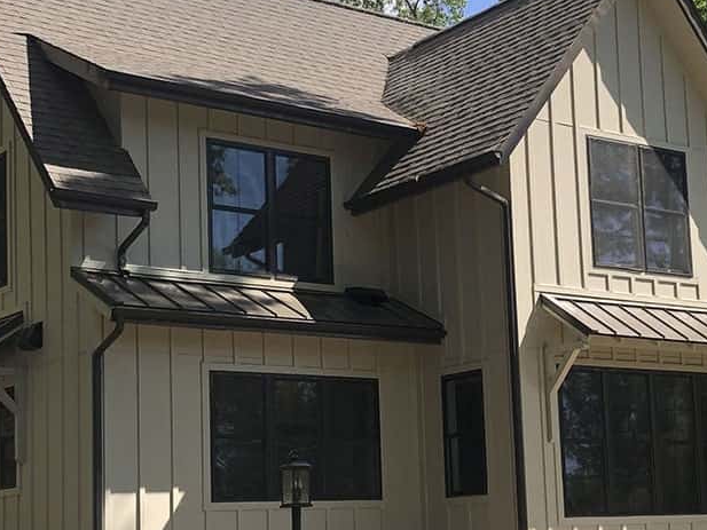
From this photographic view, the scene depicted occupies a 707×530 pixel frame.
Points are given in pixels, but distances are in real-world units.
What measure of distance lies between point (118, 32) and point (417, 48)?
4641 millimetres

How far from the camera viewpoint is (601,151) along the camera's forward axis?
15095mm

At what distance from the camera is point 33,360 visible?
46.0ft

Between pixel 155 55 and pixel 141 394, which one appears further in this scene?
pixel 155 55

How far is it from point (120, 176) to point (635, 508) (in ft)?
21.3

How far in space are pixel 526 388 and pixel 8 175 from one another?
6163 mm

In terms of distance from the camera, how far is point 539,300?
14.0m

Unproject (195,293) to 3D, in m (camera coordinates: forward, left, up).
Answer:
(13.57, 1.59, -0.29)

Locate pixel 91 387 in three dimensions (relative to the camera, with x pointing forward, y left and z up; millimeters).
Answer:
(12849, 2500, -1172)

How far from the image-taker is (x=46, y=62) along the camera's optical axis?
1485 cm

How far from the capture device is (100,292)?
1271 cm

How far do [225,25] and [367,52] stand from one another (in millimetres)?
2401

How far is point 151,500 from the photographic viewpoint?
12878 millimetres

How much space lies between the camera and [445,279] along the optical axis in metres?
14.8

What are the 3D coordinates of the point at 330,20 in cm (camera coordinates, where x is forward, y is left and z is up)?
(1972, 33, 359)

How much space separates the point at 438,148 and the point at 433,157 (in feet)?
0.71

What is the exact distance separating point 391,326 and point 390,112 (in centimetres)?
330

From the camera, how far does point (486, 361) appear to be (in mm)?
14129

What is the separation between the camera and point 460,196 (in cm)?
1478
